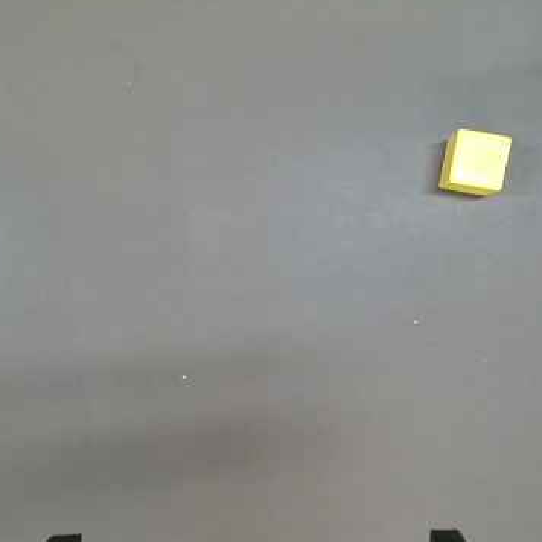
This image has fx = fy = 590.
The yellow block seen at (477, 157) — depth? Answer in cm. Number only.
52.9

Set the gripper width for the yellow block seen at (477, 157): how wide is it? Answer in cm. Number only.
5.5

